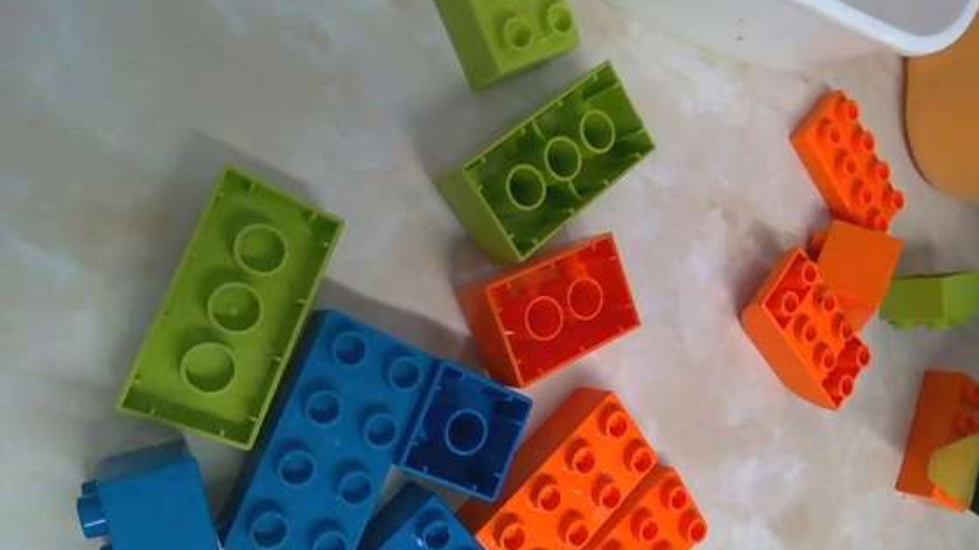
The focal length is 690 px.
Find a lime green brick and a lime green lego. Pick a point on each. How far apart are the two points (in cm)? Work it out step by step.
Lime green brick: pixel (503, 9), depth ≈ 19.5 cm
Lime green lego: pixel (219, 342), depth ≈ 16.9 cm
Gap in the image plane ≈ 11.7 cm
Depth gap = 19.5 − 16.9 = 2.6 cm
Total distance = √(gap in the image plane² + depth gap²) = √(11.7² + 2.6²) = 12.0 cm
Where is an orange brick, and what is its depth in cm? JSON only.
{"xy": [578, 466], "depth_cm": 21.5}
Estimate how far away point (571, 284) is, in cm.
20.9
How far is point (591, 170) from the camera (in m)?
0.22
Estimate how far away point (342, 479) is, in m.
0.17
